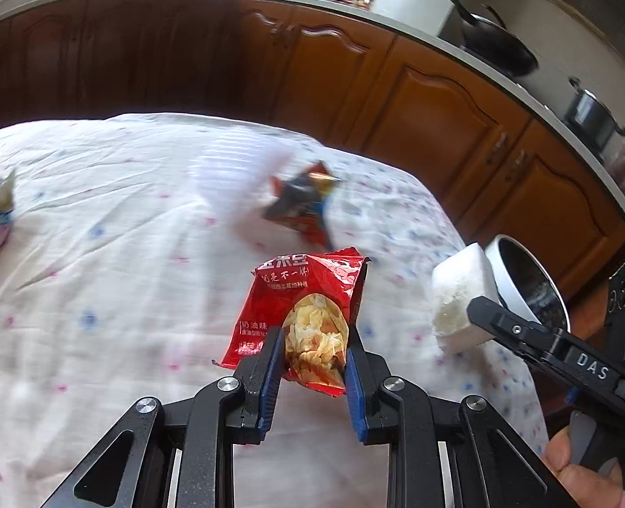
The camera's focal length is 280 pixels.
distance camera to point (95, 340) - 11.2 centimetres
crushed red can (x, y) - can't see any crushed red can
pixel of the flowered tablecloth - (99, 282)
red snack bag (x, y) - (307, 309)
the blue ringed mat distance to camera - blue ringed mat not found
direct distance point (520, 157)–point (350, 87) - 54.6 centimetres
